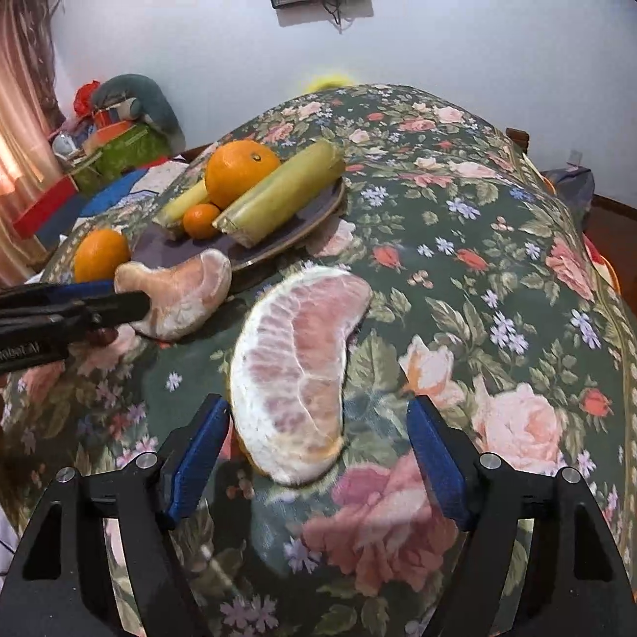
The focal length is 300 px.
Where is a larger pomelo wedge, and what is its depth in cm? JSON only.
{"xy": [288, 366], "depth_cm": 12.4}
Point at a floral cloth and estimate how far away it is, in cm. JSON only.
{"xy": [492, 315], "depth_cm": 15.8}
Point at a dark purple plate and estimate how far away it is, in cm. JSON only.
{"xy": [154, 251], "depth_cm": 24.3}
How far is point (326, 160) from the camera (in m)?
0.20
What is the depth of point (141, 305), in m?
0.16
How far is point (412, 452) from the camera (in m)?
0.11
